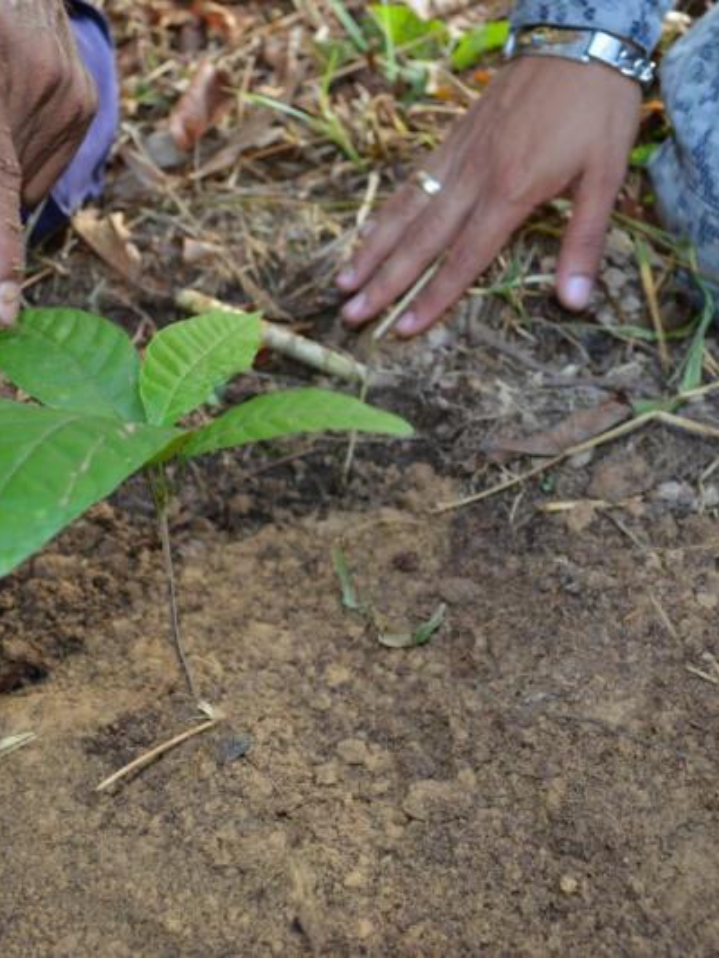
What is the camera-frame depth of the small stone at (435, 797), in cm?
47.0
